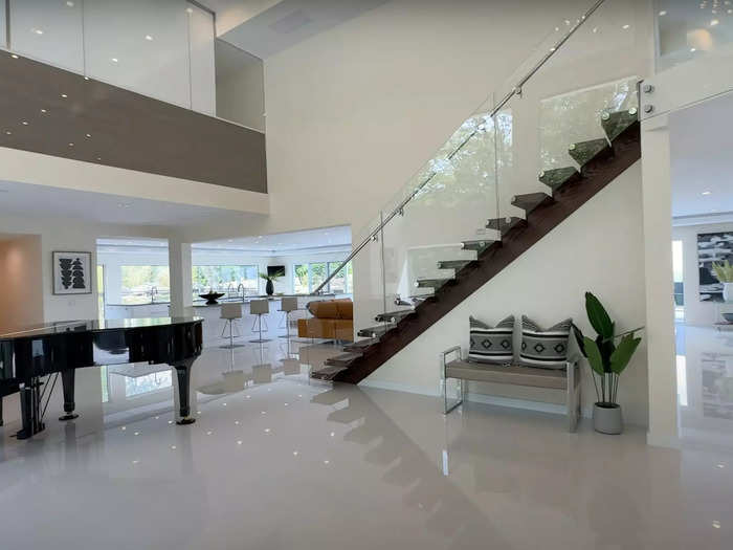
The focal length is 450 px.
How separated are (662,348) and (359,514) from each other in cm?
266

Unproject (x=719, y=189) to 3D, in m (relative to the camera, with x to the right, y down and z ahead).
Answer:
(5.22, -1.27, 6.62)

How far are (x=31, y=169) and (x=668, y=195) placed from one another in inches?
236

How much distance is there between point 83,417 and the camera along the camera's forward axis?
484 centimetres

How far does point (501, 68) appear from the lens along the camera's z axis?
5.39m

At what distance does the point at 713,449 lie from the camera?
3492mm

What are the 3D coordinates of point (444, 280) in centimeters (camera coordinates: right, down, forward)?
(89, 6, 509)

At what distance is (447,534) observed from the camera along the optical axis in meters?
2.44

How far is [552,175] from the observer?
4355 mm

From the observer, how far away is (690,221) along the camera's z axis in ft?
34.6

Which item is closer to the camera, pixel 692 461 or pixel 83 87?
pixel 692 461

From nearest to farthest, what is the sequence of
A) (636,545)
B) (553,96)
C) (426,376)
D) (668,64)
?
(636,545), (668,64), (553,96), (426,376)

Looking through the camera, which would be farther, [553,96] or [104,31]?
[104,31]

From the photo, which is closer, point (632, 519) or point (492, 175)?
point (632, 519)

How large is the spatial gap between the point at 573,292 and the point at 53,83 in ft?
19.6

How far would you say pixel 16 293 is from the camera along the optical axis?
796 centimetres

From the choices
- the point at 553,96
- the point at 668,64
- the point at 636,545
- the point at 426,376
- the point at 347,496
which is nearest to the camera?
the point at 636,545

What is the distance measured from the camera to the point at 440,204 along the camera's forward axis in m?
5.09

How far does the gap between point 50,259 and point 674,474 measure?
885cm

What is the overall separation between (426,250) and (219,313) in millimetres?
6342

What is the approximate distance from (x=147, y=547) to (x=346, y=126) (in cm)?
563

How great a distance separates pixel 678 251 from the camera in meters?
11.3

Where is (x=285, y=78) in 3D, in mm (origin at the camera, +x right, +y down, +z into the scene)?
(-1328, -3221, 7344)
